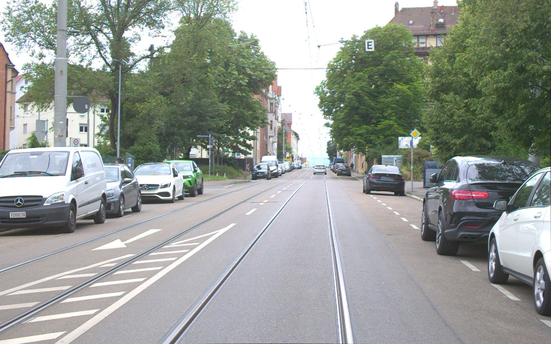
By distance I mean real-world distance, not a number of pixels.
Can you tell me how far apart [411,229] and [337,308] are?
12487mm

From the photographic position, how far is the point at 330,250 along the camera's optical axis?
16241 mm

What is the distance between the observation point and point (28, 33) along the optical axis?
70.6 m

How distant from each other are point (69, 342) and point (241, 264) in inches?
233

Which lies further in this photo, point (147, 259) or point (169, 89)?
point (169, 89)

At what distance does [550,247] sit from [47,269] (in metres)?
6.86

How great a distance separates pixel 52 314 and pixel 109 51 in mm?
63244

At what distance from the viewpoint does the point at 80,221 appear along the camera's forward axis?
68.3 feet

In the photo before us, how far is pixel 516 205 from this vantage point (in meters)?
12.5

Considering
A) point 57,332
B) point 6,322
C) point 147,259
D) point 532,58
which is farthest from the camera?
point 532,58

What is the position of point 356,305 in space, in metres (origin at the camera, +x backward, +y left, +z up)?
(-10.32, -0.87, -1.42)

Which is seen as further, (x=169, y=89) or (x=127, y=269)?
(x=169, y=89)

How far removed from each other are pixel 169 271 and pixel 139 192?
14.8 m

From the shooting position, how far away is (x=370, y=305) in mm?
10268

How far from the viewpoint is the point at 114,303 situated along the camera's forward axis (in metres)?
10.2

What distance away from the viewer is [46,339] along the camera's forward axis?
27.1ft

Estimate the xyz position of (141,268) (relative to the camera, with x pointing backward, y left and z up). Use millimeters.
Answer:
(-13529, 1824, -1372)

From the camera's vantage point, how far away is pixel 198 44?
72351mm

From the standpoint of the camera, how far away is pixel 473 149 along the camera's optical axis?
143ft

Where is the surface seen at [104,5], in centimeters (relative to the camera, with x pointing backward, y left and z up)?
(-7175, 1234, 1184)

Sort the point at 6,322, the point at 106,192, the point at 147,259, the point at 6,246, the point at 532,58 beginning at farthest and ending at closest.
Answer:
the point at 532,58 > the point at 106,192 > the point at 6,246 > the point at 147,259 > the point at 6,322

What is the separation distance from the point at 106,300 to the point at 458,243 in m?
7.38

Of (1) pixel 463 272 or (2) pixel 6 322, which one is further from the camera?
(1) pixel 463 272
